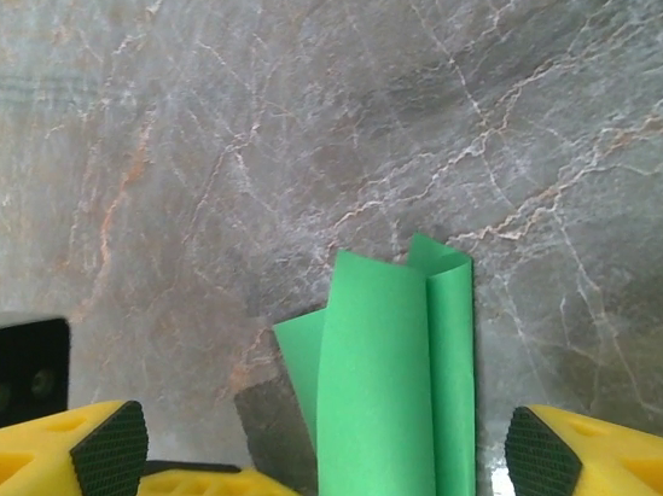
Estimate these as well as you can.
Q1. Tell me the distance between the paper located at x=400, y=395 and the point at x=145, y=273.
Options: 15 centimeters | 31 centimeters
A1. 15 centimeters

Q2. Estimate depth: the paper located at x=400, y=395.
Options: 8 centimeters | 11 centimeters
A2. 11 centimeters

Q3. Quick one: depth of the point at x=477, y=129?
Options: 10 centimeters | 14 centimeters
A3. 10 centimeters

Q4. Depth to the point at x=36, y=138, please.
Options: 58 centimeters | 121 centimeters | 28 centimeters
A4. 28 centimeters

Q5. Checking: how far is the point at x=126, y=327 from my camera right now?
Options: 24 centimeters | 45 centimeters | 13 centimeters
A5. 24 centimeters

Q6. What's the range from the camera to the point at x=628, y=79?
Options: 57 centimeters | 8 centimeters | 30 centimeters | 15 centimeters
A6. 8 centimeters

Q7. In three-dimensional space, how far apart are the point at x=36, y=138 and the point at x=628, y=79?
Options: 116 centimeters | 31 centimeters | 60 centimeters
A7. 31 centimeters

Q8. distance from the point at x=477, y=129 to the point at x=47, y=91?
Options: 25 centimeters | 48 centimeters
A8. 25 centimeters

